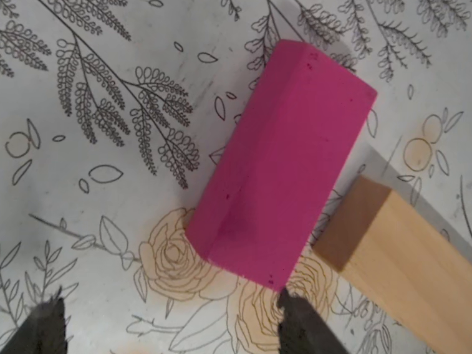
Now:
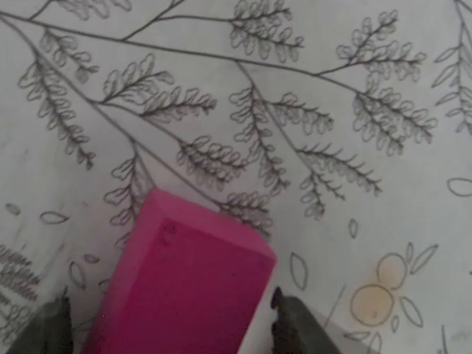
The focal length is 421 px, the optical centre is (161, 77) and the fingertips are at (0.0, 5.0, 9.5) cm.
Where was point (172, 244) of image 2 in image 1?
[314, 68]
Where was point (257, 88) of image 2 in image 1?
out of view
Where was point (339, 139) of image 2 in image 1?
[407, 19]
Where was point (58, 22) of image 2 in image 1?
out of view
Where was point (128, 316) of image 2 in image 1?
[272, 135]
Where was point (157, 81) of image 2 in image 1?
out of view
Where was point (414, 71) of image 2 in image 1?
out of view
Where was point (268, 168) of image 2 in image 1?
[358, 36]
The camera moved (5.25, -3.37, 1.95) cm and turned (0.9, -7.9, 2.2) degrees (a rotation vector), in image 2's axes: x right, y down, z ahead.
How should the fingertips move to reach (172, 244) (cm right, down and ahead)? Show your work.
Same point in image 1: (314, 68)
Lens distortion: small
Without the rotation = (314, 68) rotated by (-0.9, 7.9, -2.2) degrees = (383, 67)
Disparity in x = 383 − 172 = 211 px
Pixels from centre = 383 − 161 = 222 px
Depth = (focal length × move right − pixels from centre × move ahead) / disparity = (421 × 5.25 − 222 × 1.95) / 211 = (2210.25 − 432.9) / 211 = 1777.35 / 211 = 8.4 cm
Right of the camera ≈ 0.2 cm
Down from the camera ≈ 3.1 cm
Offset = (right, down, depth) − fingertips = (0.2, 3.1, 8.4) − (0.0, 5.0, 9.5) = (0.2, -1.9, -1.1) cm
Between the fingers? no
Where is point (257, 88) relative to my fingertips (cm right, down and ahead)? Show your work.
Same point in image 1: out of view, so can't triangulate
Depth by eye ≈ 10.0 cm
Right of the camera = (x − centre x) × depth / focal length = (257 − 161) × 10.0 / 421 = 2.3 cm
Down from the camera = (y − centre y) × depth / focal length = (88 − 77) × 10.0 / 421 = 0.3 cm
Offset = (right, down, depth) − fingertips = (2.3, 0.3, 10.0) − (0.0, 5.0, 9.5) = (2.3, -4.7, 0.5) cm
Between the fingers? no
